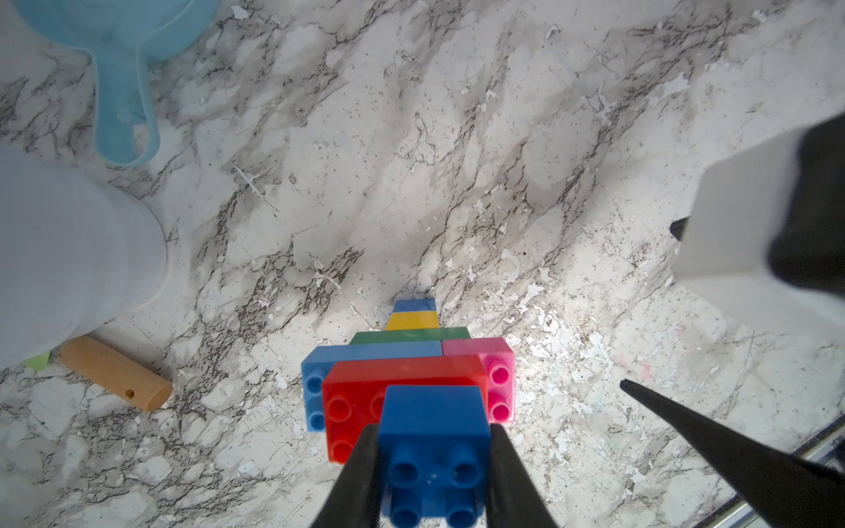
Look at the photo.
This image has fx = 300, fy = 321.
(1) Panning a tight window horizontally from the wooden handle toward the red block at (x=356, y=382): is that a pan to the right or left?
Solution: right
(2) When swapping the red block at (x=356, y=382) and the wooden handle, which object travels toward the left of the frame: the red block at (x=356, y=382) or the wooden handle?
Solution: the red block
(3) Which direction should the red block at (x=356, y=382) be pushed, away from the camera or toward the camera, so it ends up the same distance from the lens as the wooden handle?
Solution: away from the camera
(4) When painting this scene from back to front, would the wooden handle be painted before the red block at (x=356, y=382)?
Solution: yes
